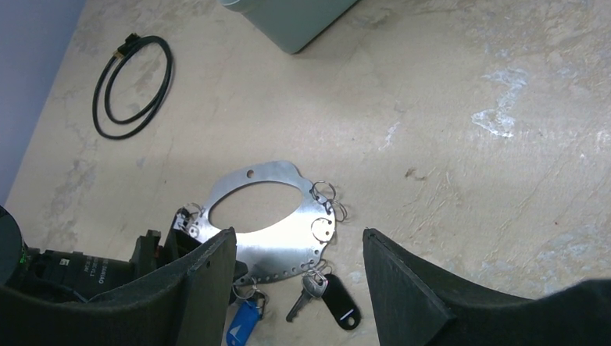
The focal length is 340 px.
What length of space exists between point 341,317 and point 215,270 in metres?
0.192

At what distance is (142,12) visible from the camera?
0.567 meters

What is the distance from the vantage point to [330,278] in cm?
28.9

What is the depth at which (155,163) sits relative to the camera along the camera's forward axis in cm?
43.8

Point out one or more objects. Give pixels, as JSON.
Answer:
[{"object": "keyring", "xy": [279, 242]}]

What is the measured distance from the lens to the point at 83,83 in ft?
1.939

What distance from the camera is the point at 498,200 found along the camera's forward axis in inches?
9.85

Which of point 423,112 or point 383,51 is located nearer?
point 423,112

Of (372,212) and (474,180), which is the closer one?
(474,180)

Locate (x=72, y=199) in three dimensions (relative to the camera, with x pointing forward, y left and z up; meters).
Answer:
(0.505, 0.352, -0.040)

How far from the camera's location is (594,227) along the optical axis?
0.221 m

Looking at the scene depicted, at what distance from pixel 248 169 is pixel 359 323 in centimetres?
18.8

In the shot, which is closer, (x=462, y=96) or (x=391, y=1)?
(x=462, y=96)

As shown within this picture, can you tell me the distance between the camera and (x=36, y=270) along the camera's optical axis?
197 millimetres

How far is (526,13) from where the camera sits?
11.06 inches

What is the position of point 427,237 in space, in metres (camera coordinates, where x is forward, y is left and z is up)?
(0.265, -0.096, -0.051)

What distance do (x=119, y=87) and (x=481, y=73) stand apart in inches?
20.04

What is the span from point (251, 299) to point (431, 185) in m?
0.193
